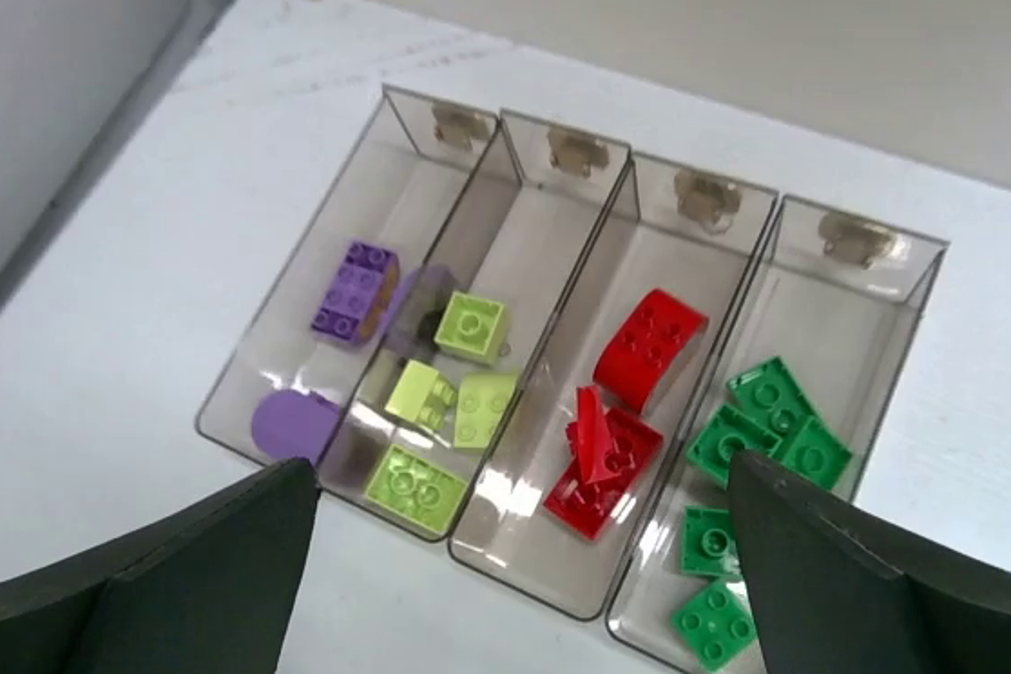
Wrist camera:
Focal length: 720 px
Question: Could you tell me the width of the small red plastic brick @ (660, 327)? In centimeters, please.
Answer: It's about 3.1 centimeters across.

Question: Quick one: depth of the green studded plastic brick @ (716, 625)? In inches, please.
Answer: It's 13.0 inches away.

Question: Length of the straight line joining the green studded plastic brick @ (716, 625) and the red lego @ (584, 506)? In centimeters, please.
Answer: ~8.2 centimeters

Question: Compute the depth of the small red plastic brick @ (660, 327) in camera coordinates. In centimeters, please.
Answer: Close to 36.3 centimeters.

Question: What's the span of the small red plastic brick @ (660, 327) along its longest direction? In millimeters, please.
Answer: Probably 59 millimeters.

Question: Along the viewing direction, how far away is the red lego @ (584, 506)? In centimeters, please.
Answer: That's 35.1 centimeters.

